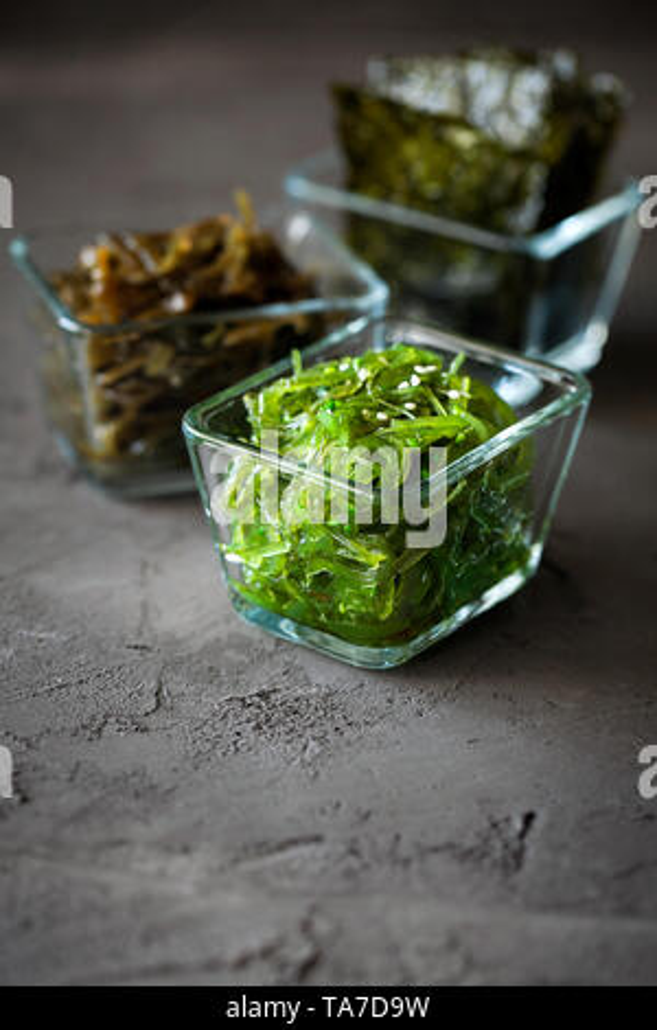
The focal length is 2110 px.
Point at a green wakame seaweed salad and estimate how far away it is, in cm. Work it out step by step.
Location: (375, 551)
Opposite edges: (239, 592), (504, 404)
Apparent size = sqrt((504 - 239)^2 + (592 - 404)^2) = 325 px
Physical size ≈ 8.9 cm
Distance = focal length * physical size / apparent size = 2110 * 8.9 / 325 = 57.8 cm
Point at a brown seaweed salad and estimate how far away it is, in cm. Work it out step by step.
Location: (158, 329)
Opposite edges: (84, 413), (272, 237)
Apparent size = sqrt((272 - 84)^2 + (413 - 237)^2) = 258 px
Physical size ≈ 8.0 cm
Distance = focal length * physical size / apparent size = 2110 * 8.0 / 258 = 65.4 cm
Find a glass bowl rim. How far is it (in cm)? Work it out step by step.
Location: (401, 325)
Opposite edges: (187, 413), (590, 386)
Apparent size = sqrt((590 - 187)^2 + (413 - 386)^2) = 404 px
Physical size ≈ 11.3 cm
Distance = focal length * physical size / apparent size = 2110 * 11.3 / 404 = 59.0 cm
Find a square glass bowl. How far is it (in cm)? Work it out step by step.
Location: (465, 489)
Opposite edges: (224, 568), (579, 432)
Apparent size = sqrt((579 - 224)^2 + (568 - 432)^2) = 380 px
Physical size ≈ 10.6 cm
Distance = focal length * physical size / apparent size = 2110 * 10.6 / 380 = 58.9 cm
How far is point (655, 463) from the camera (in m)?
0.700
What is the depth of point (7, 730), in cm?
57.0
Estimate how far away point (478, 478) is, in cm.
57.1
